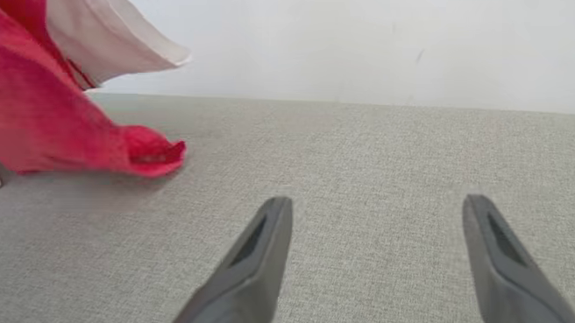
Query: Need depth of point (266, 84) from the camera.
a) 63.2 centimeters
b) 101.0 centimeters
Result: a
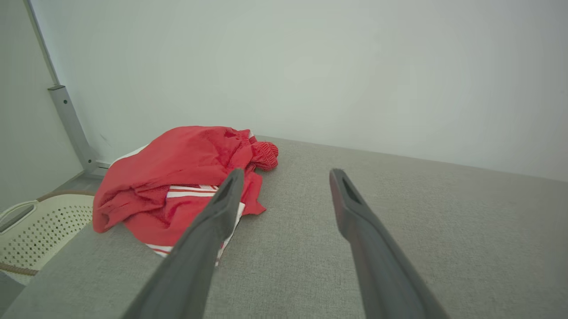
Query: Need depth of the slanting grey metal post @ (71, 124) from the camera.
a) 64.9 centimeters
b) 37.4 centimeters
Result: a
